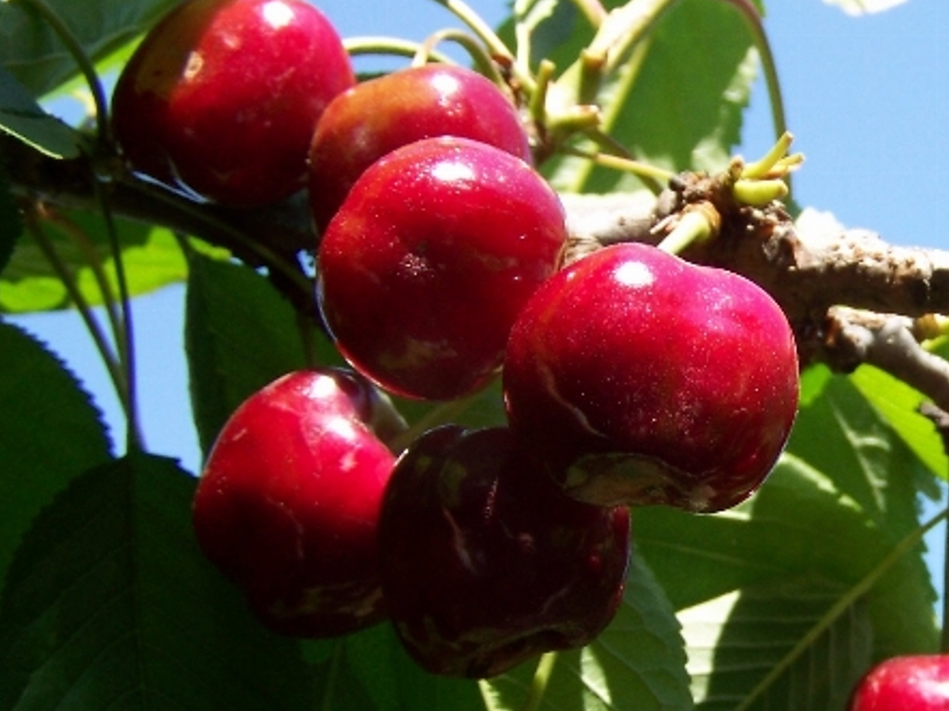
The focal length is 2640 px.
Please work out how wide the cherry at (653, 381) is.
Answer:
~26 millimetres
Range to the cherry at (653, 381)?
Answer:
~231 millimetres
